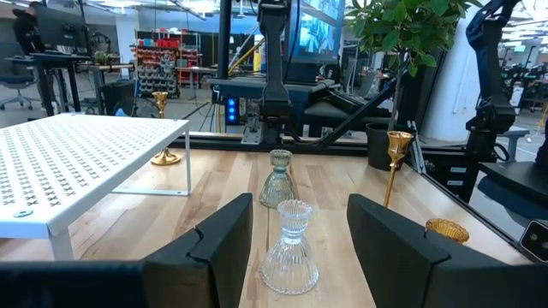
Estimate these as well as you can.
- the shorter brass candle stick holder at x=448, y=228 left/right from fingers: 17 centimeters to the right.
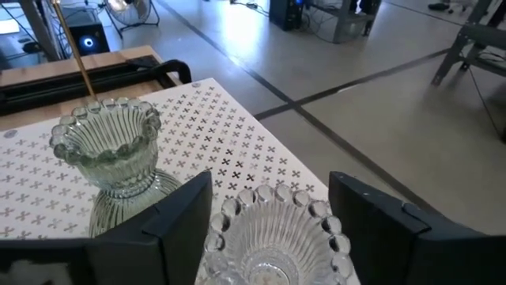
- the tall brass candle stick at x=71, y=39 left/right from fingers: 24 centimeters to the left.
